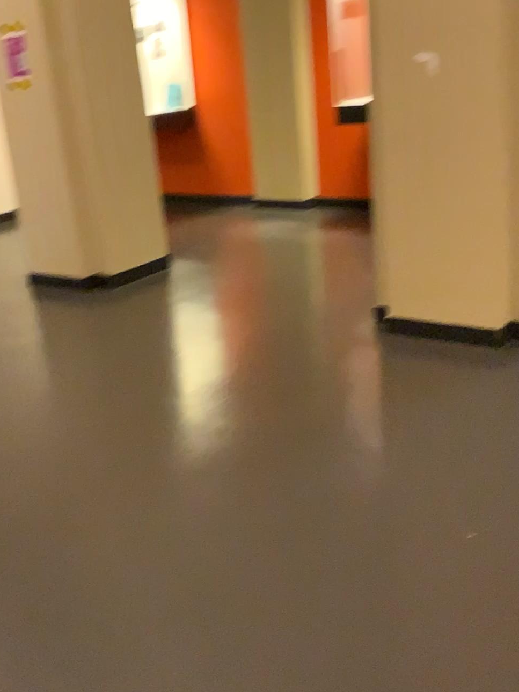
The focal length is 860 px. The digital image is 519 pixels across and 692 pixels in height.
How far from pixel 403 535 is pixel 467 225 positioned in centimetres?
169

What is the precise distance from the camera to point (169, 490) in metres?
2.91

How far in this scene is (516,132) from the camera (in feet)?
12.0

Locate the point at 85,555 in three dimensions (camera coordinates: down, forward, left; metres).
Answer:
(0.63, 2.57, 0.52)

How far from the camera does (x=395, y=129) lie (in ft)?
12.6

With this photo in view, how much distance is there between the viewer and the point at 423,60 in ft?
12.0

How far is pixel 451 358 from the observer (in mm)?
3865

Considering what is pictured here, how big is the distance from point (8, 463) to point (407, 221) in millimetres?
2043

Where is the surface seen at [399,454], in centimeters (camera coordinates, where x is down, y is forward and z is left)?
(38, 303, -49)

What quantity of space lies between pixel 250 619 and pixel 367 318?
2495 mm

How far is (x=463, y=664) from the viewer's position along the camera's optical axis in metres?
2.03

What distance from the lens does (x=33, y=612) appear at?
91.7 inches

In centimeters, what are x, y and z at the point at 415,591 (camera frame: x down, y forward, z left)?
(65, 229, -41)

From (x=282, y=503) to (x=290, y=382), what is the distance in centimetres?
103

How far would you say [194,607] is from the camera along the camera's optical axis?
230 centimetres

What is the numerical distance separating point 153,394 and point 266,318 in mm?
1110

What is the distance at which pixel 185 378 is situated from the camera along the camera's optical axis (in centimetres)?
389
